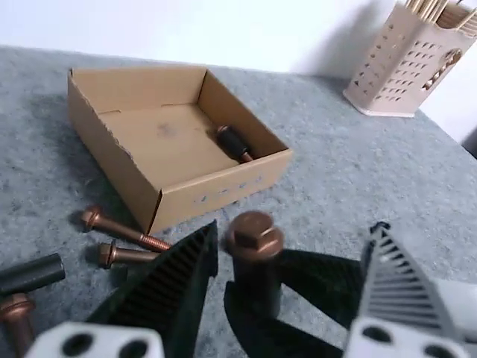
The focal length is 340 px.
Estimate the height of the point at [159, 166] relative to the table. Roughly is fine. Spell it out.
zero millimetres
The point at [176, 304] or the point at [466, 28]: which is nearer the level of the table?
the point at [176, 304]
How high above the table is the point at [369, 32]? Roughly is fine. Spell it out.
eighty-eight millimetres
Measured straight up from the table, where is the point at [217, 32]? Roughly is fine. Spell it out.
forty-eight millimetres
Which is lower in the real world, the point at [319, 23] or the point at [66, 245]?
the point at [66, 245]
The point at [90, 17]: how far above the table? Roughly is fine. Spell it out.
forty-three millimetres
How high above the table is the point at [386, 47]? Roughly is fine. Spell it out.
ninety-eight millimetres
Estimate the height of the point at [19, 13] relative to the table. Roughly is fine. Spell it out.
thirty-eight millimetres
